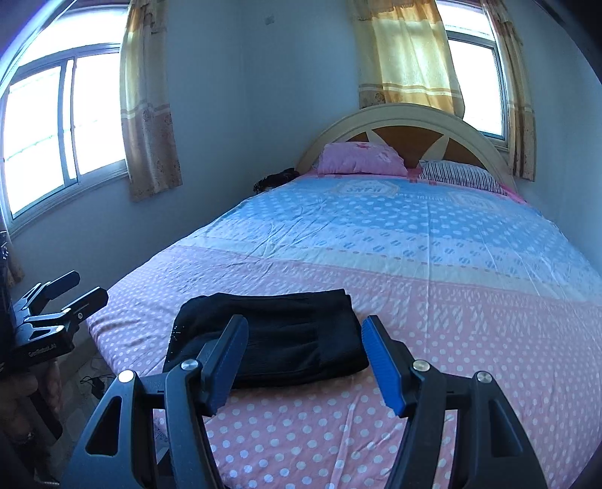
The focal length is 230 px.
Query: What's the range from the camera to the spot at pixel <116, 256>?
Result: The depth is 106.8 centimetres.
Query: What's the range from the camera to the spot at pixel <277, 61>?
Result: The depth is 153.5 centimetres.
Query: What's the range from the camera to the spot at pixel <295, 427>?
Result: The depth is 21.3 centimetres.
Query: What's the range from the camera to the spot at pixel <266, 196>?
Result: The depth is 111.6 centimetres.
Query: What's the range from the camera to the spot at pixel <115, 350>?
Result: The depth is 31.0 centimetres.
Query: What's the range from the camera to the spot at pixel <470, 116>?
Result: The depth is 122.6 centimetres.
